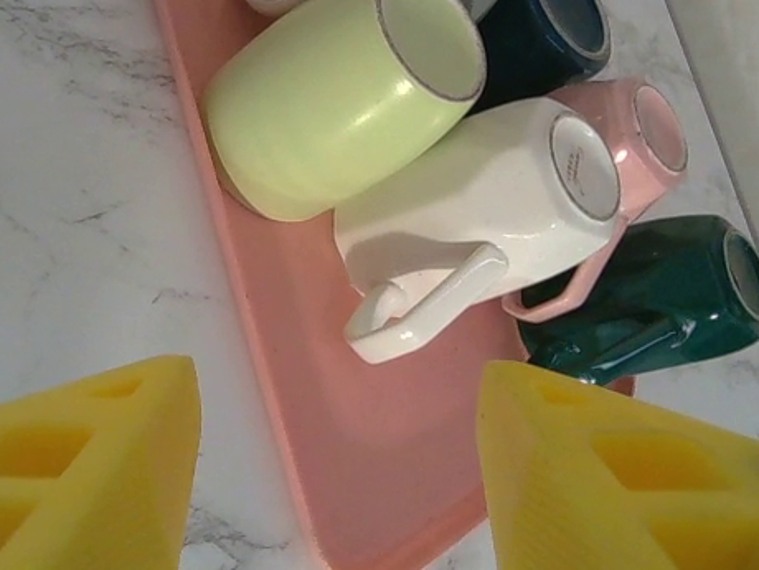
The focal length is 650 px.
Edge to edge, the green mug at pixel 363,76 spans 7.2 centimeters.
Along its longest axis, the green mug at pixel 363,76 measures 11.9 centimeters.
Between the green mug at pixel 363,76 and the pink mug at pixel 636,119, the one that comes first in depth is the green mug.
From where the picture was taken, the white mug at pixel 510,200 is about 23.6 centimeters away.
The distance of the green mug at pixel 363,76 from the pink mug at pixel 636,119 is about 14.9 centimeters.
